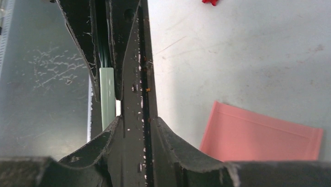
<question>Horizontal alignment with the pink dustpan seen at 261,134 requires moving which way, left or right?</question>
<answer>right</answer>
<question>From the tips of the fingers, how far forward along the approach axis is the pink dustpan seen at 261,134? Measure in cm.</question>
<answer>around 6.2 cm</answer>
